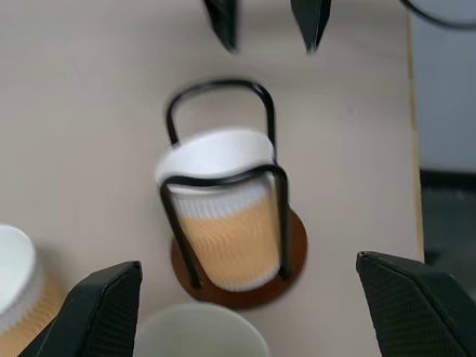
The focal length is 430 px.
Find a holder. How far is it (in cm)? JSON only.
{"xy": [197, 285], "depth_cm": 28.5}
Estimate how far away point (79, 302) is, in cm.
7.7
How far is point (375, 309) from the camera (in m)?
0.10
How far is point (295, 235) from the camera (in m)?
0.31
